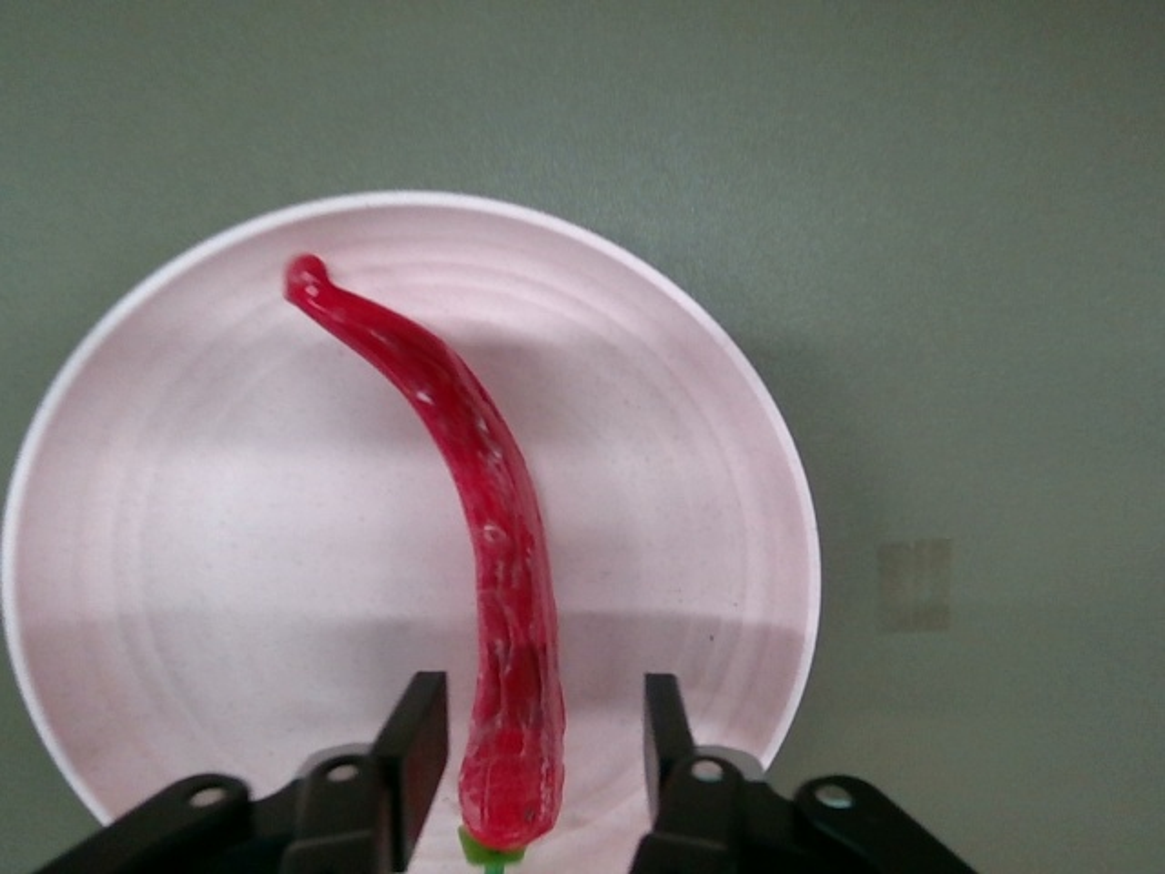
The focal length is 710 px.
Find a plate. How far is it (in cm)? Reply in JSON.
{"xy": [201, 528], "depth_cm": 18.5}
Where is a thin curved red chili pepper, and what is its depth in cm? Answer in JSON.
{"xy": [510, 550], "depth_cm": 16.9}
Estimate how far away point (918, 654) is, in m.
0.21
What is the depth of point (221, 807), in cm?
10.4
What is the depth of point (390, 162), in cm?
18.1
